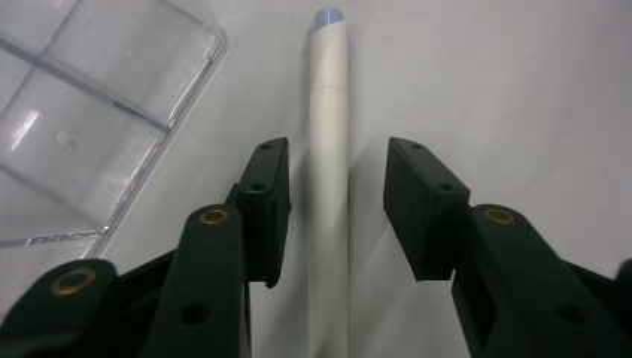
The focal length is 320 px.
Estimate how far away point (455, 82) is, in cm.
11.8
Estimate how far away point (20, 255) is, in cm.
11.6
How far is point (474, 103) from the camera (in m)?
0.12
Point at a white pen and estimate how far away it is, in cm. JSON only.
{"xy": [328, 149], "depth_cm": 10.5}
